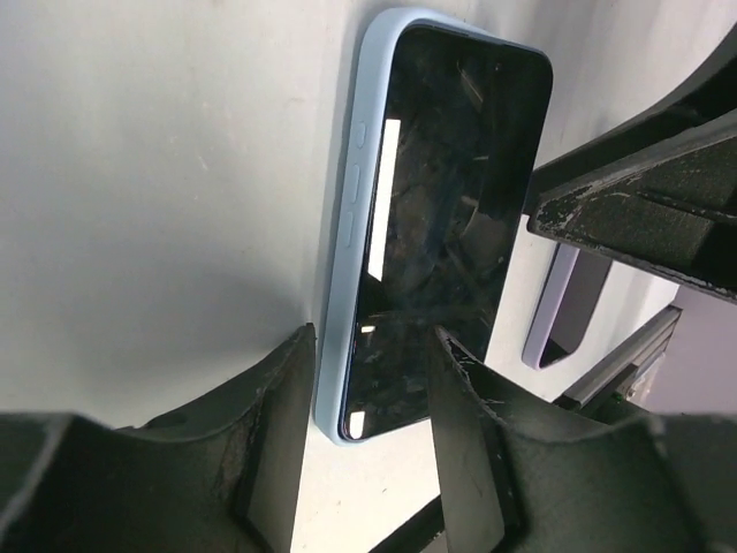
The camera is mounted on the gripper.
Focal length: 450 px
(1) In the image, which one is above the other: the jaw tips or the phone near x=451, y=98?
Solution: the phone near x=451, y=98
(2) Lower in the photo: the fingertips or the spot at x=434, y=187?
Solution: the fingertips
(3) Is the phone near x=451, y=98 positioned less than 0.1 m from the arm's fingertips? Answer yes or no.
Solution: yes
